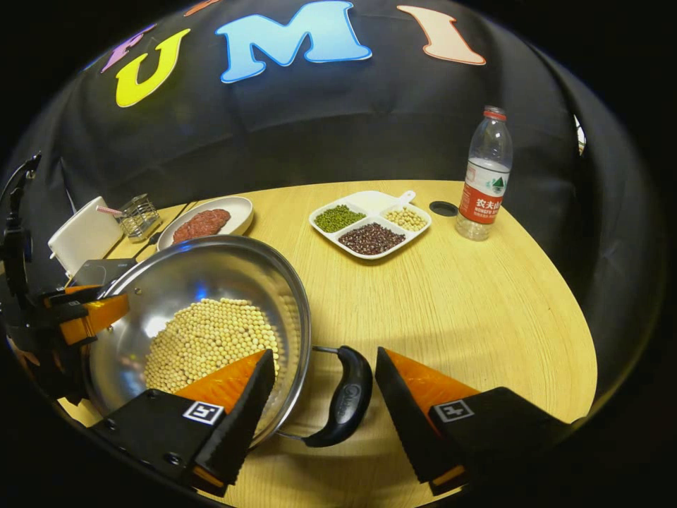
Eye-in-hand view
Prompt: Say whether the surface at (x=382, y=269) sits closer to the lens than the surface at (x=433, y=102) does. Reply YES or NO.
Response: YES

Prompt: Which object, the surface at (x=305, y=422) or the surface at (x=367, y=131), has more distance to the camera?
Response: The surface at (x=367, y=131) is more distant.

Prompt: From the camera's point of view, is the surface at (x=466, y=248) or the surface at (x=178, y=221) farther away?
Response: The surface at (x=178, y=221) lies farther out.

